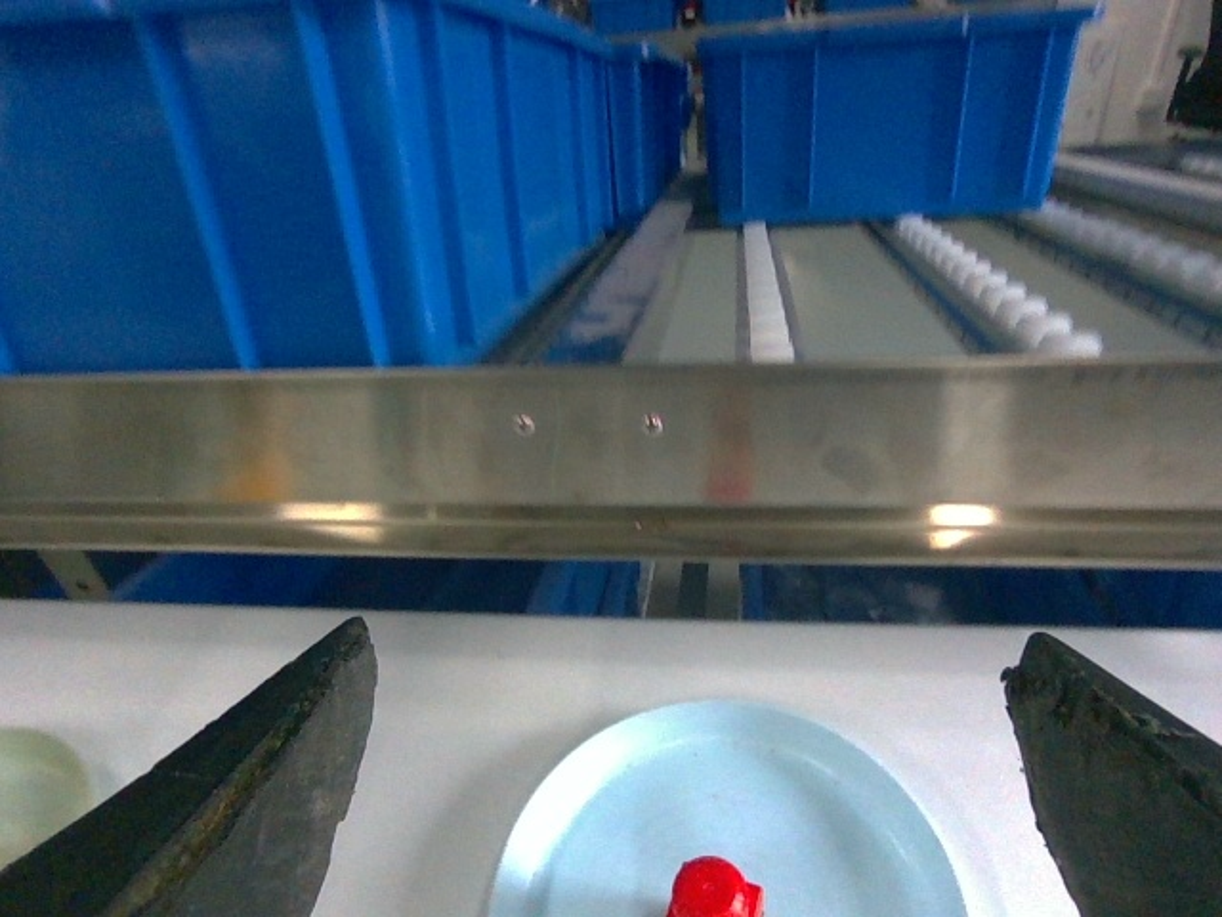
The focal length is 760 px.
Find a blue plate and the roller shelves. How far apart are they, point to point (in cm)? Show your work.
Blue plate: at (764, 784), depth ≈ 35.3 cm
Roller shelves: at (841, 436), depth ≈ 33.5 cm
Difference in the image plane ≈ 16.4 cm
Depth difference = 35.3 - 33.5 = 1.8 cm
Total distance = √(difference in the image plane² + depth difference²) = √(16.4² + 1.8²) = 16.5 cm
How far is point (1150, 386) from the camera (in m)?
0.310
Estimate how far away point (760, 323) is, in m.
0.455
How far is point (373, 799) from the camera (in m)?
0.367
